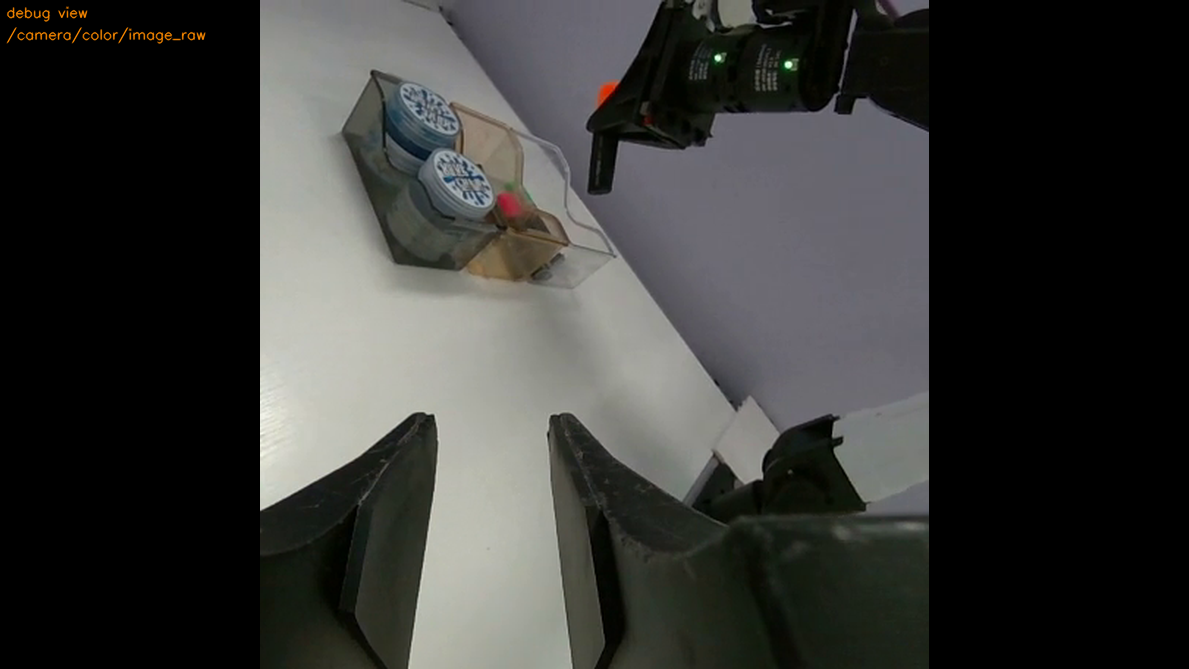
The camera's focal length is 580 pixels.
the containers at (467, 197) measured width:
72 millimeters
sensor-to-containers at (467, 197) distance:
446 millimeters
